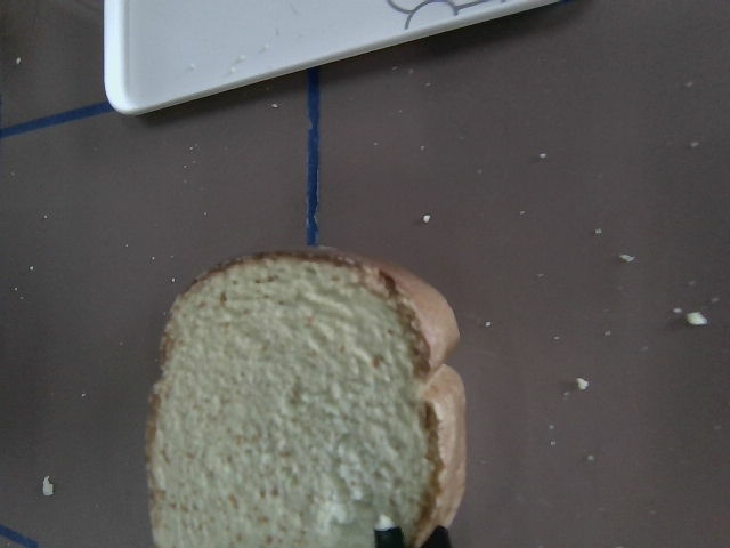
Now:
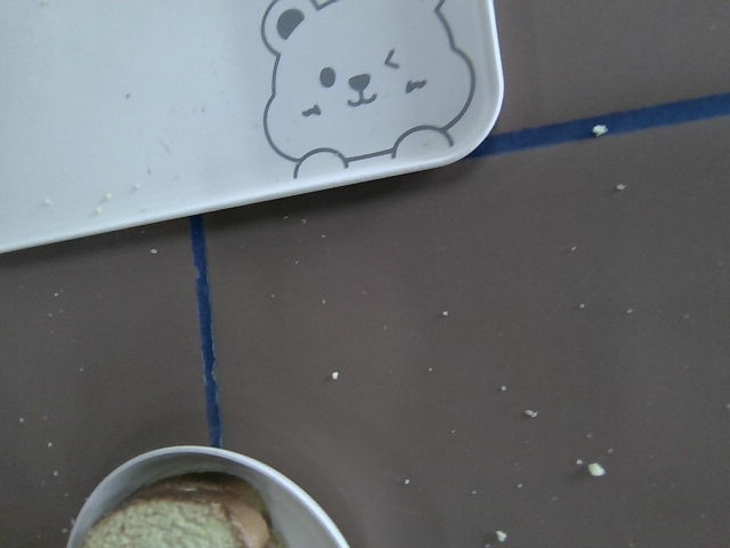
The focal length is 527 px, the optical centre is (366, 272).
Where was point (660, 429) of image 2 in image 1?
out of view
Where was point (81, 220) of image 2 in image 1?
[217, 80]
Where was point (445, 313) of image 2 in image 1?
[543, 155]
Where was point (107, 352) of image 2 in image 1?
[227, 199]
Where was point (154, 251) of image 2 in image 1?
[275, 106]
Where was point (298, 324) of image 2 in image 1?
[396, 170]
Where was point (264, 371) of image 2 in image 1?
[360, 215]
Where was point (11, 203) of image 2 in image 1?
[163, 69]
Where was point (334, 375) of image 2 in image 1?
[426, 218]
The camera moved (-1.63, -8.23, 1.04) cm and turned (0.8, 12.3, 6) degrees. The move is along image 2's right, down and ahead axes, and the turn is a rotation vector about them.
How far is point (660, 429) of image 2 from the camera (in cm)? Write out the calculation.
Match in image 1: out of view, so can't triangulate
Depth ≈ 24.4 cm
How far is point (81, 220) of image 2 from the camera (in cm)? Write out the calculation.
Match in image 1: (217, 80)
Lens distortion: small
With the camera's turn undone = (217, 80) rotated by (-0.8, -12.3, -6) degrees = (65, 95)
Shift in y = 95 - 220 = -125 px
Pixels from centre = 95 - 272 = -177 px
Depth = (focal length × move down - pixels from centre × move ahead) / shift = (527 × (-8.23) - (-177) × 1.04) / (-125) = (-4337.21 - (-184.08)) / (-125) = -4153.13 / (-125) = 33.2 cm
